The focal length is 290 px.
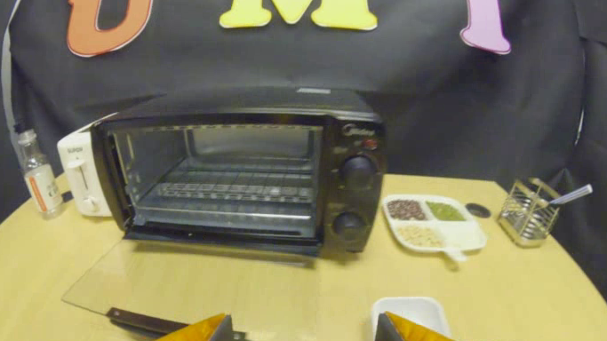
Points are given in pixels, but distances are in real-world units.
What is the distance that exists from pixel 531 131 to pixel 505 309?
26.20 inches

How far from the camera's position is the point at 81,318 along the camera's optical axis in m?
0.20

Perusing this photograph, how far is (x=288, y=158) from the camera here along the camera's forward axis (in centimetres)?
53.8

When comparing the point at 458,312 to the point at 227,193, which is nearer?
the point at 458,312

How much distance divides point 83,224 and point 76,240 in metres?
0.06

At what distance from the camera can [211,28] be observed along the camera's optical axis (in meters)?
0.55

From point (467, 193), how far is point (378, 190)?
36.2 cm

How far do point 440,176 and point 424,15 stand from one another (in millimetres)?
481

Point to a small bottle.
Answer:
[40, 176]

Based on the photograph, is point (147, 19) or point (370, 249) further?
point (147, 19)

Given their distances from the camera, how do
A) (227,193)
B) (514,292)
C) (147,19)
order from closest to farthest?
1. (514,292)
2. (227,193)
3. (147,19)

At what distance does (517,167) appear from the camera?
2.232 ft

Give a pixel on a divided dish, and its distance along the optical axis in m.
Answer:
(435,223), 0.400 m

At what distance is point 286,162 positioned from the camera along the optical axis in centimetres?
53.0

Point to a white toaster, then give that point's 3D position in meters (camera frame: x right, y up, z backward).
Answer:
(82,172), at (-0.351, 0.012, -0.354)

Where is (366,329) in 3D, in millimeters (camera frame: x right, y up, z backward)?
(63, -178, -237)

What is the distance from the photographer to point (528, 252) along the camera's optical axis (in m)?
0.35

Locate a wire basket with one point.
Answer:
(527, 211)

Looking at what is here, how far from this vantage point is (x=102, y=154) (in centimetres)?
28.6

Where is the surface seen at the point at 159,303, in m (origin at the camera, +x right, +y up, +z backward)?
(-0.161, -0.160, -0.252)

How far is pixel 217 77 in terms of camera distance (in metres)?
0.59

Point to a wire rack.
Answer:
(231, 186)
